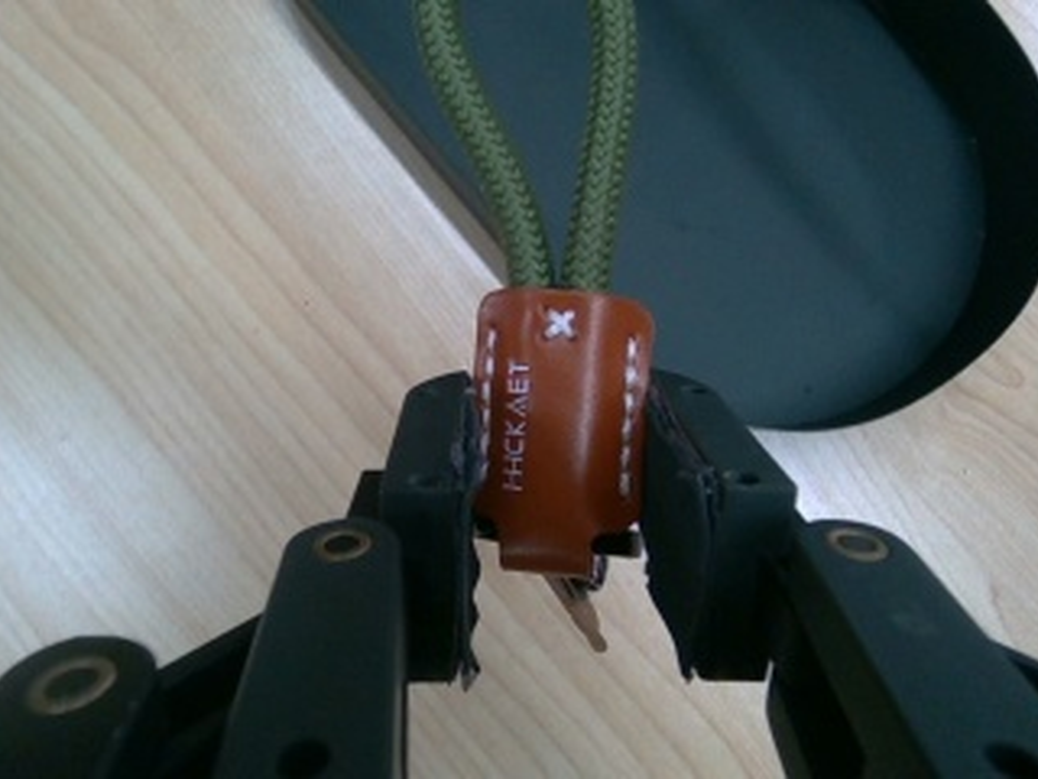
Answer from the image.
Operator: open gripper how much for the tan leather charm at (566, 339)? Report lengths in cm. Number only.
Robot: 2.1
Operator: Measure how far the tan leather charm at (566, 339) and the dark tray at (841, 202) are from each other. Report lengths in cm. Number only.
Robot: 18.3
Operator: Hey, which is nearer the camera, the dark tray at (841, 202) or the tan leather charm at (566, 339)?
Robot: tan leather charm
